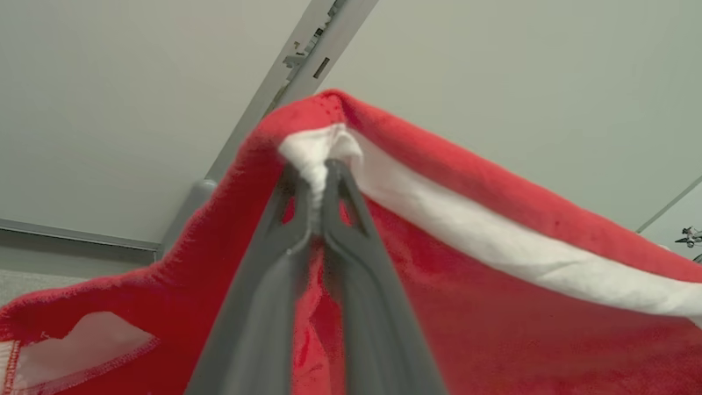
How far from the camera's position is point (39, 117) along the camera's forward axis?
48.5cm

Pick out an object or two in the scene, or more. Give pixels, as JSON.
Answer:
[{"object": "white waistband", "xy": [529, 250]}, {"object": "garment", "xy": [512, 348]}]

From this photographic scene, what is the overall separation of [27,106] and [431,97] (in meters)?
0.577

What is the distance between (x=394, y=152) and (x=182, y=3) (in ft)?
1.468

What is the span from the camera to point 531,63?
0.712 metres

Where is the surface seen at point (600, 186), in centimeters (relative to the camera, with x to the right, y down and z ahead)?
(56.2, -2.8, 102.2)

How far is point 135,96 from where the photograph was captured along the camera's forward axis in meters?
0.515

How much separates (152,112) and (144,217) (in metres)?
0.201

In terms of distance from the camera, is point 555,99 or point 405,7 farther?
point 555,99

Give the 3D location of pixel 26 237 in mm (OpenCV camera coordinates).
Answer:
(-486, 63, 594)

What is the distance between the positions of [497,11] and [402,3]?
155 mm

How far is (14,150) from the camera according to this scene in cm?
50.2

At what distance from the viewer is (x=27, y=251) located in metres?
0.585

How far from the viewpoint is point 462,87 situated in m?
0.702

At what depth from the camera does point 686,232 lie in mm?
3173

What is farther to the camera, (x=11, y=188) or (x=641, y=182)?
(x=641, y=182)

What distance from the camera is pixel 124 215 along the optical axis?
2.109ft

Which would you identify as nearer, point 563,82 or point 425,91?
point 425,91
